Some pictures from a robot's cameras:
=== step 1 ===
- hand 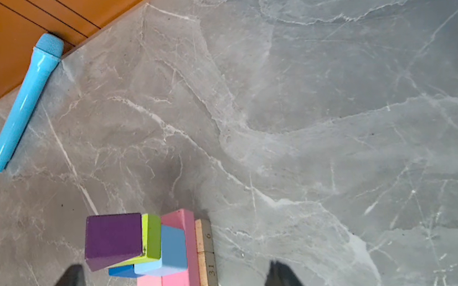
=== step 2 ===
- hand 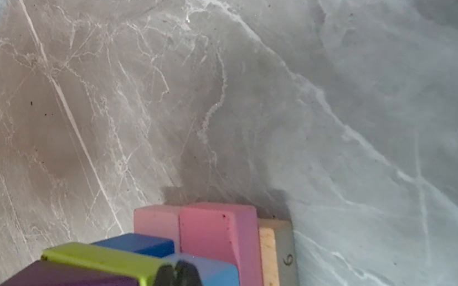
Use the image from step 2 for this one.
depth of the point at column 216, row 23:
18 centimetres
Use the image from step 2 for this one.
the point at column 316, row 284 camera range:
16 centimetres
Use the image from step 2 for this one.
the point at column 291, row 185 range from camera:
16 centimetres
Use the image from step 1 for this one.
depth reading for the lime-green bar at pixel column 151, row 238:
29 centimetres
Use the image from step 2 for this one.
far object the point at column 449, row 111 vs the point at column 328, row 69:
the point at column 328, row 69
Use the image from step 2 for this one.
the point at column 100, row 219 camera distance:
24 centimetres
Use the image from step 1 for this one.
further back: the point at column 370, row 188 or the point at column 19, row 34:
the point at column 19, row 34
